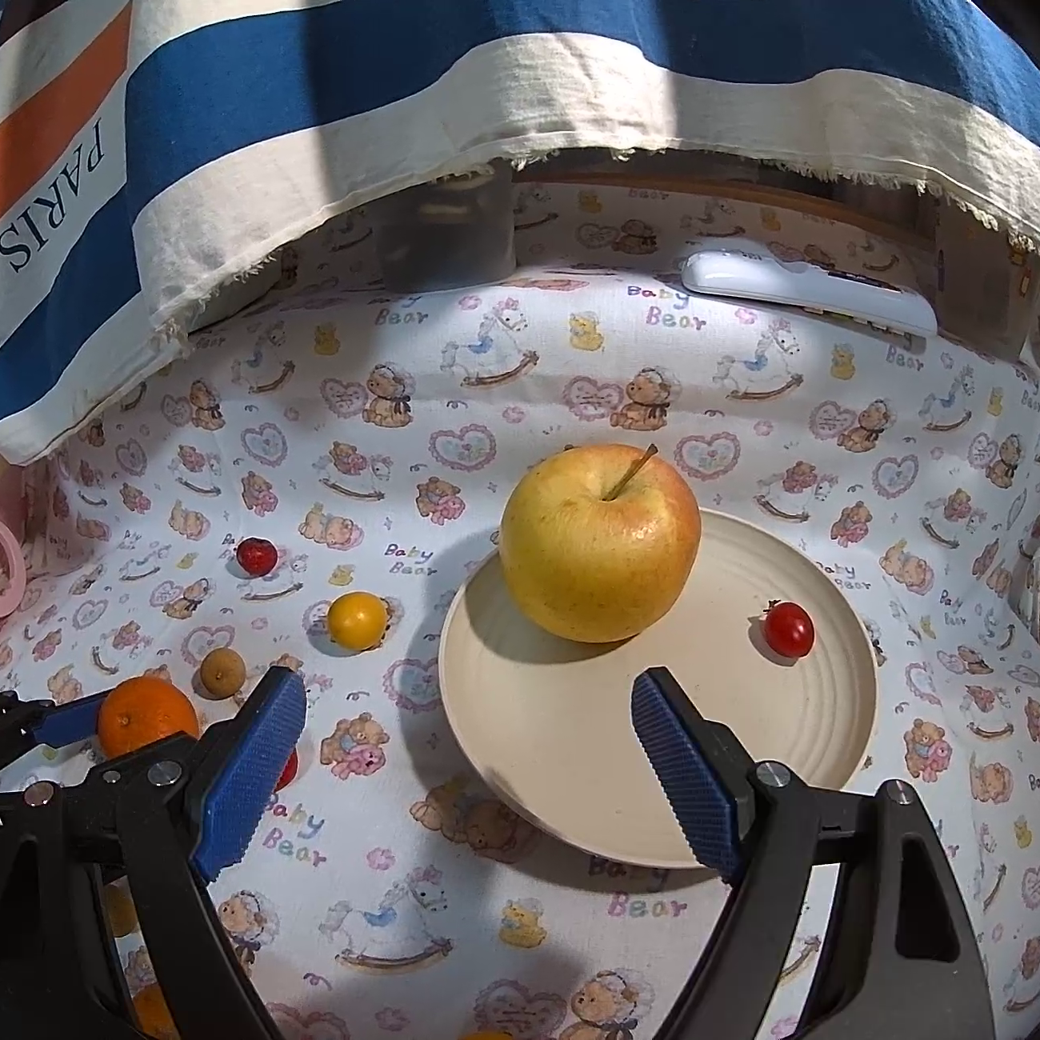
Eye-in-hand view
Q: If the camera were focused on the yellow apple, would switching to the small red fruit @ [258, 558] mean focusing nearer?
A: no
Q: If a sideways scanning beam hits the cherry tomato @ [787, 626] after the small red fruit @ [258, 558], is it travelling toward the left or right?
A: right
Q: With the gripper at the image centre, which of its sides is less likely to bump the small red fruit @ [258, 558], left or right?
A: right
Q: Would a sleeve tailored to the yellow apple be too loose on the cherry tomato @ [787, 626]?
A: yes
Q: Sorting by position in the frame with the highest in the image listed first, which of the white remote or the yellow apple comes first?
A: the white remote
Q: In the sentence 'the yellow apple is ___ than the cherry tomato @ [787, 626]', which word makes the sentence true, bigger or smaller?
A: bigger
